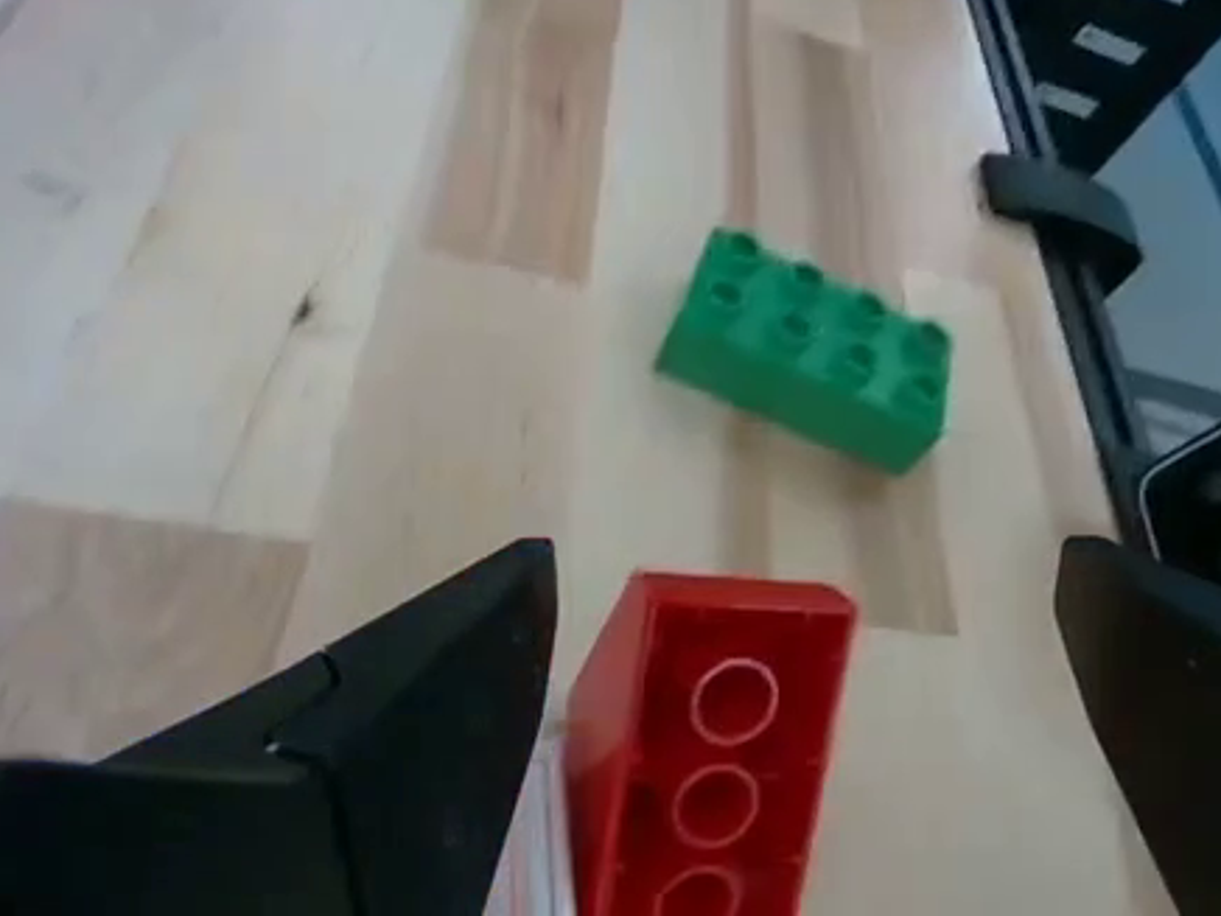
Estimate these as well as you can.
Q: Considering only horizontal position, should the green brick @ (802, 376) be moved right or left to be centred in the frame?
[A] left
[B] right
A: [A]
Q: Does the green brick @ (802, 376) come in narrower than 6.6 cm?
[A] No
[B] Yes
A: [B]
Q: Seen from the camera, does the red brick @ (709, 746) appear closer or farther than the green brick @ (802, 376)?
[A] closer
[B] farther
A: [A]
